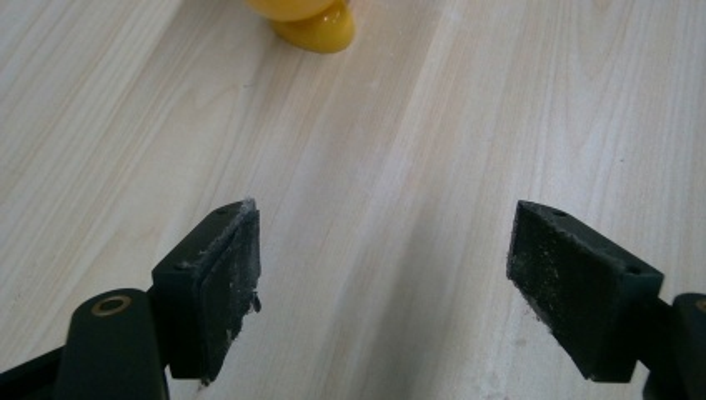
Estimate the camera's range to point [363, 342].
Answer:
14.8 centimetres
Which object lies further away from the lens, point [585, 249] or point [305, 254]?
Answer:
point [305, 254]
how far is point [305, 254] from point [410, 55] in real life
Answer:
11.3 centimetres
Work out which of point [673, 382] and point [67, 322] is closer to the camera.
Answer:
point [673, 382]
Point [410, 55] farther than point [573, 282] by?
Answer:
11.0 centimetres
